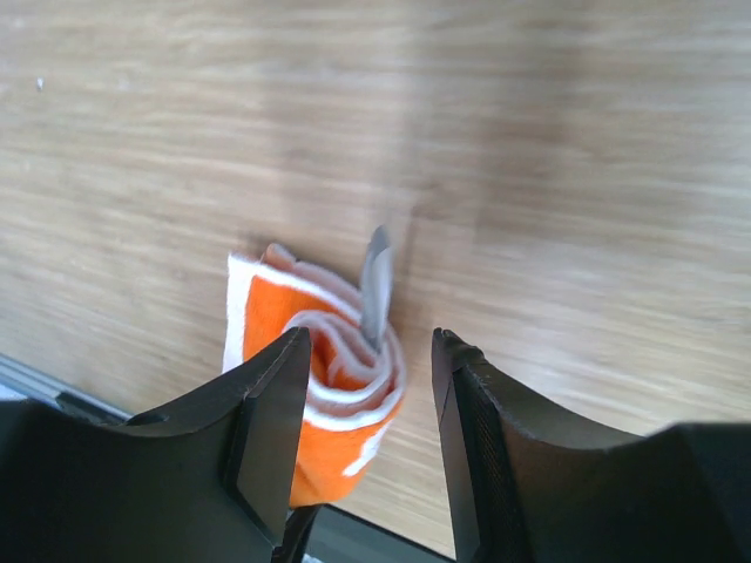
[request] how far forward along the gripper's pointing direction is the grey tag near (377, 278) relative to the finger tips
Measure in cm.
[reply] About 4.2 centimetres
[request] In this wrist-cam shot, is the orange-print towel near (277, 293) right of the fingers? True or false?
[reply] False
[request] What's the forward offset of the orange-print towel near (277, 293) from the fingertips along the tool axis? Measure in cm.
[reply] About 5.2 centimetres
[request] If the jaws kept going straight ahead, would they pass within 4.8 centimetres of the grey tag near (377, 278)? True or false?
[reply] True
